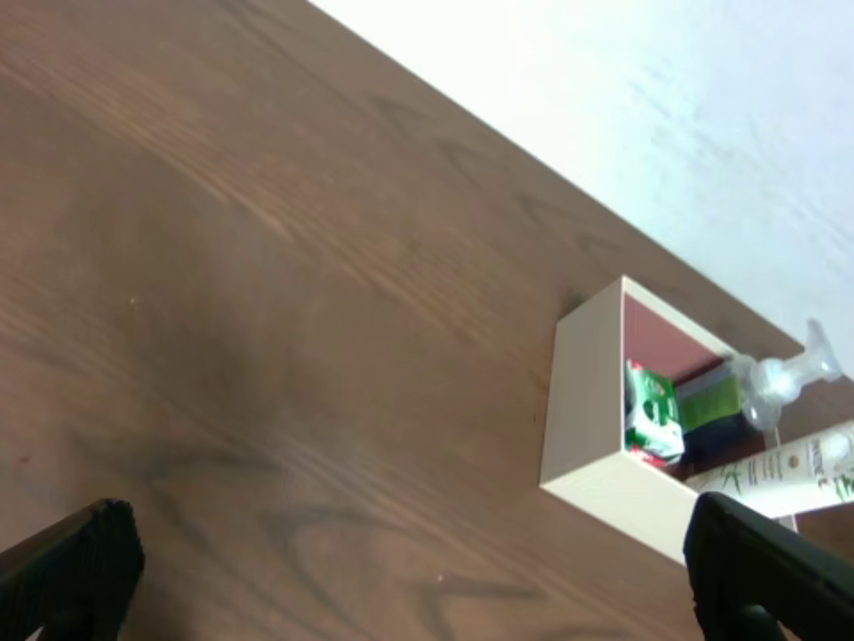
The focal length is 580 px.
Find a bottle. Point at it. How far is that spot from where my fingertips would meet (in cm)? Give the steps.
Where the fingertips would meet: at (393, 526), depth ≈ 9.5 cm
Bottle: at (733, 399), depth ≈ 51.8 cm
Forward = object depth - fingertip depth = 51.8 - 9.5 = 42.3 cm
Right of the fingertips ≈ 30.3 cm
Down from the fingertips ≈ 3.7 cm
Distance = sqrt(forward^2 + right^2 + down^2) = sqrt(42.3^2 + 30.3^2 + 3.7^2) = 52.2 cm
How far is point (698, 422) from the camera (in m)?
0.543
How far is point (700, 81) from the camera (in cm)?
63.2
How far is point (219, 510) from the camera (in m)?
0.347
